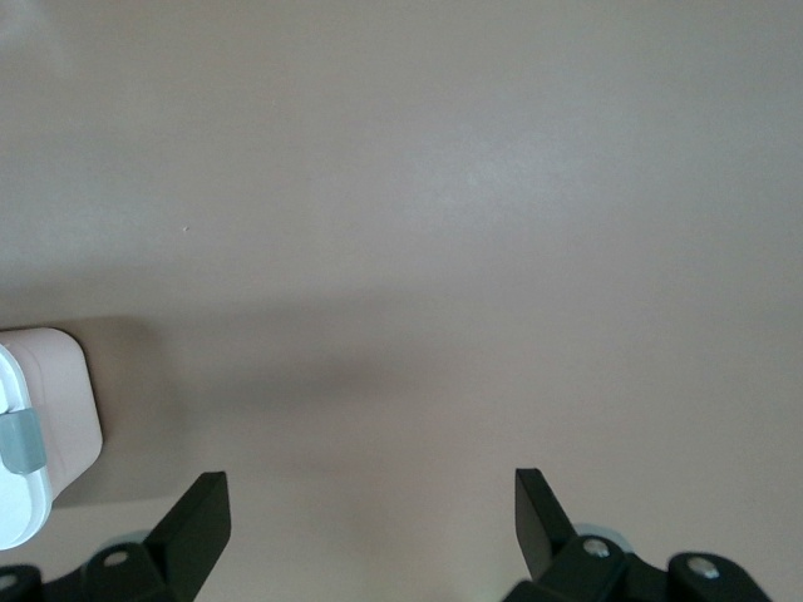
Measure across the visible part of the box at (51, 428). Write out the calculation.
True size ≈ 21.1 cm
Opposite edges: (51, 329), (51, 508)
Size in the image = 508 − 329 = 179 px
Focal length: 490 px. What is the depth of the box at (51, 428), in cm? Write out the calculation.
Distance = focal length × true size / size in the image = 490 × 21.1 / 179 = 57.8 cm
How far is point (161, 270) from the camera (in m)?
0.615
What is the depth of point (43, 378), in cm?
52.9
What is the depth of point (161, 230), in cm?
60.7
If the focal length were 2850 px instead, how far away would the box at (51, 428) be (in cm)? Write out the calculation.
Distance = focal length × true size / size in the image = 2850 × 21.1 / 179 = 335.9 cm
